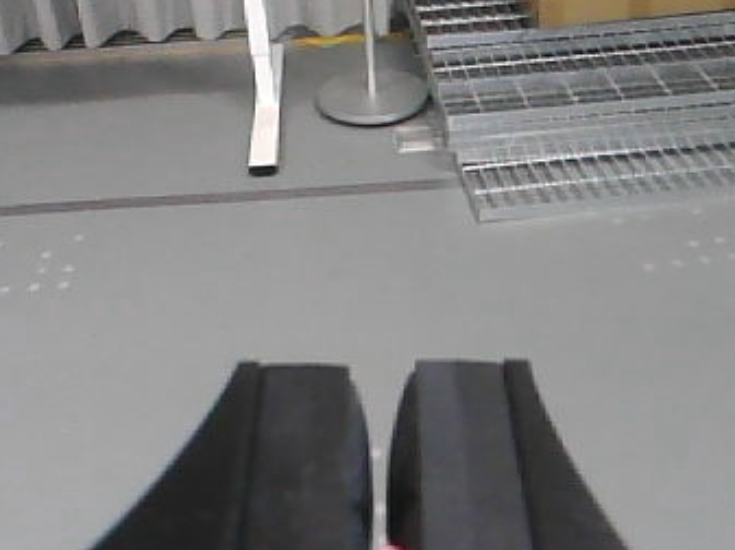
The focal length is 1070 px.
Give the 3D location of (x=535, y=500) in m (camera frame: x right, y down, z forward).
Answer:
(0.016, 0.021, 0.105)

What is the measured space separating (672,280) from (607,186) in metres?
0.323

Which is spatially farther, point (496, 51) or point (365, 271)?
point (496, 51)

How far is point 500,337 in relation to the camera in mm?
1784

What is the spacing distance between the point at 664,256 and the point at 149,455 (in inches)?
37.88

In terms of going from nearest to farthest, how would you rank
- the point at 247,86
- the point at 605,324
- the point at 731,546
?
1. the point at 731,546
2. the point at 605,324
3. the point at 247,86

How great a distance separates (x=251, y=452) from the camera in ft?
0.364

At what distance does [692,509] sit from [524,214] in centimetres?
75.4

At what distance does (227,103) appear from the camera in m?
2.541

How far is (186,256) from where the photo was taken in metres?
2.031

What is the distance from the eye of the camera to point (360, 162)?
2.279m

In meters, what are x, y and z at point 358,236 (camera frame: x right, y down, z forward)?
(-0.017, -0.073, 2.049)

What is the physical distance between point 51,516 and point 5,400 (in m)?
0.275

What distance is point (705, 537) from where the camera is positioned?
1.432 m

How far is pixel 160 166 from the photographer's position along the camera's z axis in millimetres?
2317

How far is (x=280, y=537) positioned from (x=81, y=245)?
205.4 cm

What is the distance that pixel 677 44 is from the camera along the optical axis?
2.324 m

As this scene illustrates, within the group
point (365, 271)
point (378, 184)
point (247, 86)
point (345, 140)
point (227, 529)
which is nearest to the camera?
point (227, 529)

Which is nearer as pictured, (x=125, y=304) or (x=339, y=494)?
(x=339, y=494)

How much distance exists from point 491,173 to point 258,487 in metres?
2.115

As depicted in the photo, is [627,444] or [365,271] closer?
[627,444]

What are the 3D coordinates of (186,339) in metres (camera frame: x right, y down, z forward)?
(-0.302, 0.106, 1.826)

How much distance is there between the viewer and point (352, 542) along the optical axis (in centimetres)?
10.2
